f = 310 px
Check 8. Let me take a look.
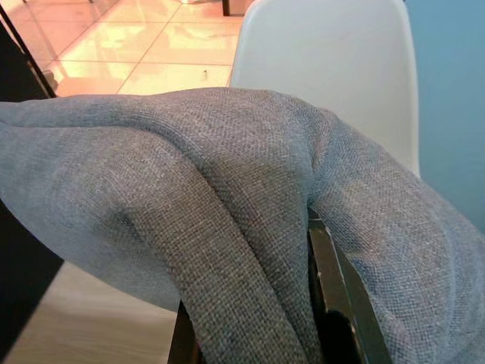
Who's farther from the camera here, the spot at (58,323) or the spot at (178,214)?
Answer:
the spot at (58,323)
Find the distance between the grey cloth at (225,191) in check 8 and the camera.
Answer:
~73 millimetres
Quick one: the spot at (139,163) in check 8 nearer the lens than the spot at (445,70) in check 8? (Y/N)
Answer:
Y
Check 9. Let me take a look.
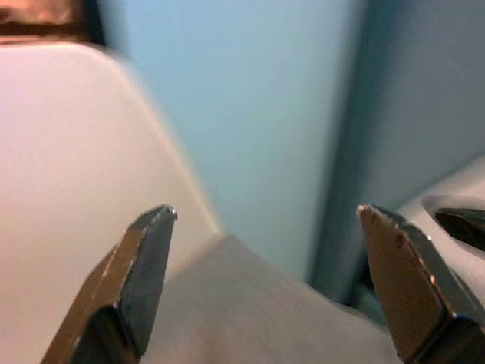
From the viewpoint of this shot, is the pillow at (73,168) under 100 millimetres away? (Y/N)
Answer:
N
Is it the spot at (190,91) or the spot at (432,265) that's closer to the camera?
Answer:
the spot at (432,265)
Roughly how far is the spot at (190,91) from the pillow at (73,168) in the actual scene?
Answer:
~147 millimetres
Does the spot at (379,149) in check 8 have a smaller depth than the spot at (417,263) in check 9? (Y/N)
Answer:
N
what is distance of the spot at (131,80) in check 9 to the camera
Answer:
~288 millimetres
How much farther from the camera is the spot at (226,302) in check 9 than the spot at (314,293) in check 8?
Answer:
272 millimetres
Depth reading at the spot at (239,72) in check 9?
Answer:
~374 millimetres
